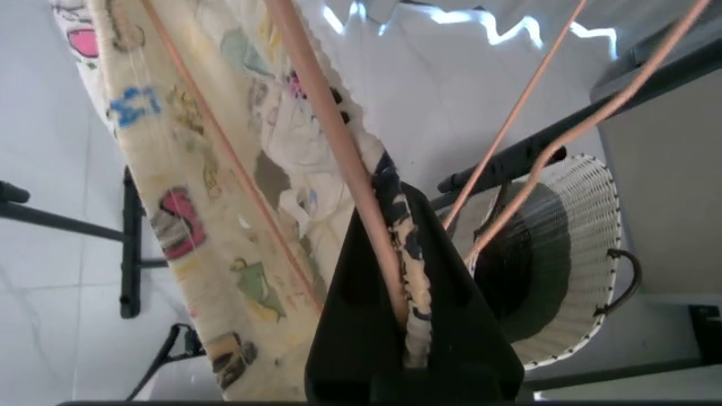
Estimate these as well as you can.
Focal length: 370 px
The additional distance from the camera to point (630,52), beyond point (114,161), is 0.40 meters.
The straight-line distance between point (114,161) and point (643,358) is 1.82 meters.
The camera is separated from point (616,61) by 1.43 meters.
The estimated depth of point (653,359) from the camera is 1.26 meters.
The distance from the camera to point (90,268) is 0.96 meters.
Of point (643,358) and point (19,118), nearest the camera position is point (19,118).
